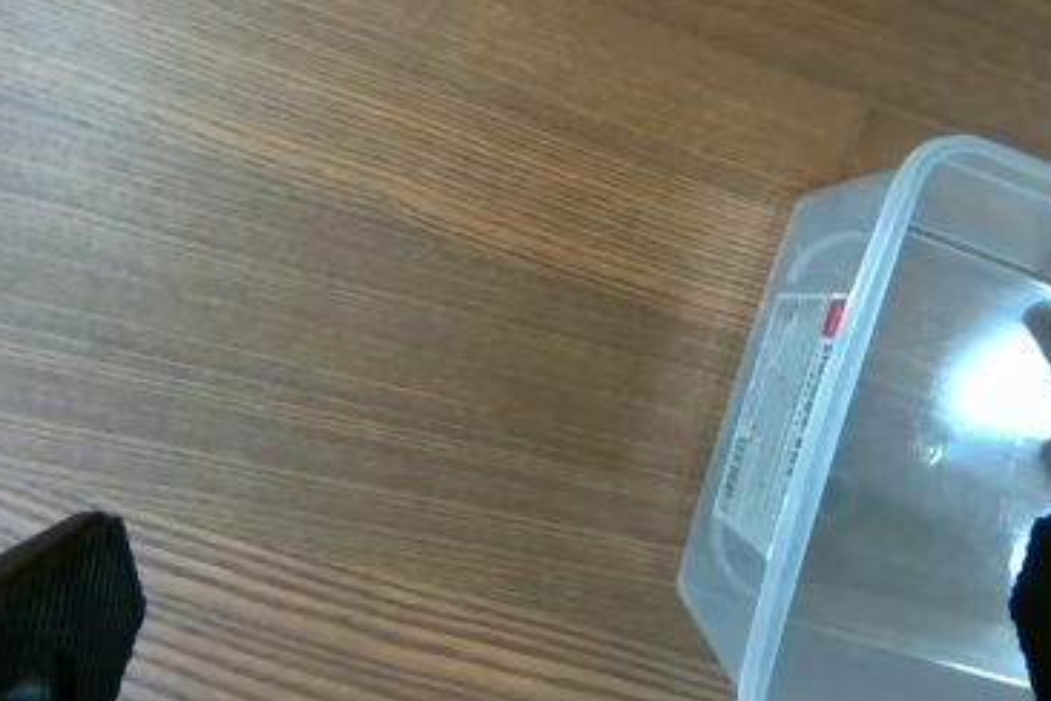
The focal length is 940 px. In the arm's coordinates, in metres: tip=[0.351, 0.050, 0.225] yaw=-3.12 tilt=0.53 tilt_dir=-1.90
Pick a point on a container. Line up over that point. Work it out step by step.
Container: pixel (911, 429)
Where the gripper would land: (449, 349)
Gap right in the picture ~ 0.181 m
Gap up in the picture ~ -0.033 m
Picture right, in the arm's axes = (cos(yaw), sin(yaw)) = (cos(-3.12), sin(-3.12)) = (-1.000, -0.022)
Picture up, in the arm's axes = (-sin(yaw), cos(yaw)) = (0.022, -1.000)
Move = gap right * picture right + gap up * picture up = 0.181 * (-1.000, -0.022) + (-0.033) * (0.022, -1.000) = (-0.182, 0.029) m
New position = tip + move = (0.351, 0.050) + (-0.182, 0.029) = (0.169, 0.079) m
Distance to move = sqrt((-0.182)**2 + 0.029**2) = 0.184 m
Lined up before moving (within 0.02 m)? 0.184 >= 0.02, so no
